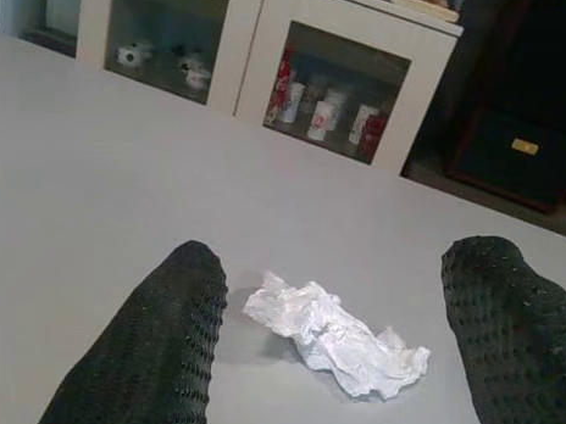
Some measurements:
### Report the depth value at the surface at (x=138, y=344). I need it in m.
Around 0.067 m.

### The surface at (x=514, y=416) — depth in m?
Around 0.071 m.

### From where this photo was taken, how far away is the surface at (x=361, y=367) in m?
Around 0.248 m.

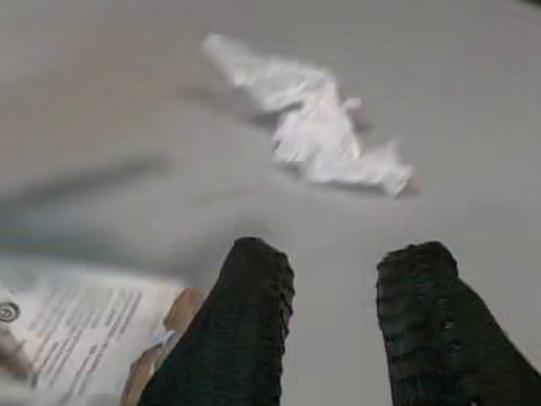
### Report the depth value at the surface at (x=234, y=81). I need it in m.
Around 0.278 m.

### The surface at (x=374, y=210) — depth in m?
Around 0.223 m.

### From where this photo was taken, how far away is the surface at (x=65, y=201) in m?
Around 0.207 m.

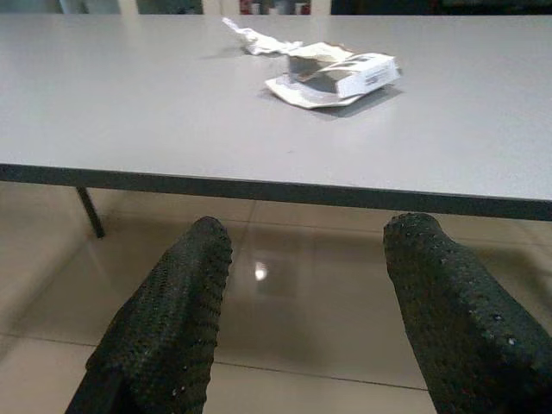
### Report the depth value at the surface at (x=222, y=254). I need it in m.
Around 0.094 m.

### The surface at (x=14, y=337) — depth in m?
Around 0.958 m.

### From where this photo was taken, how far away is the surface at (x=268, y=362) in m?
Around 0.881 m.

